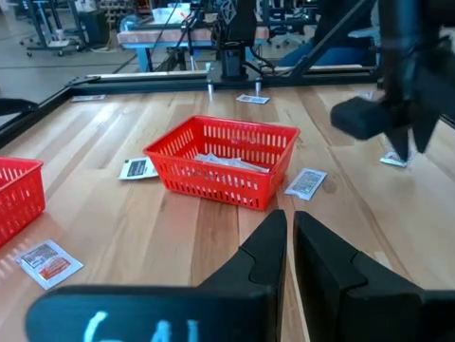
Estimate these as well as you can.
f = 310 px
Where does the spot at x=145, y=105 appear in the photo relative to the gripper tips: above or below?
above
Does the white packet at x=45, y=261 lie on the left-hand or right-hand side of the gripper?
left
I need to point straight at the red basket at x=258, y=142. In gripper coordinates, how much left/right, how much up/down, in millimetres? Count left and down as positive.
(+22, +45)
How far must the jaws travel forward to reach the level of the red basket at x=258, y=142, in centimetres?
29.9
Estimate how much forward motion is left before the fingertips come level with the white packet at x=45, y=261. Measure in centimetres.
13.8
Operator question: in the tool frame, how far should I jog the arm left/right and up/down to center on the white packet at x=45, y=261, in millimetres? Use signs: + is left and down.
(+213, +116)
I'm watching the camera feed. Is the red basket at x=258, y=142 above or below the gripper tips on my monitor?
above
